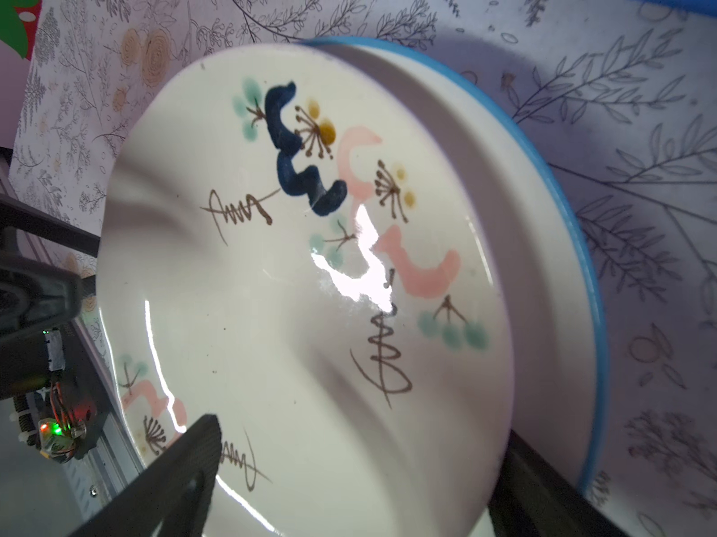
What's the remaining forward stroke to the cream plate at 303,306?
(A) 1.0 in (B) 1.7 in
B
left or right of the jaws: the cream plate at 303,306
(A) left (B) right
A
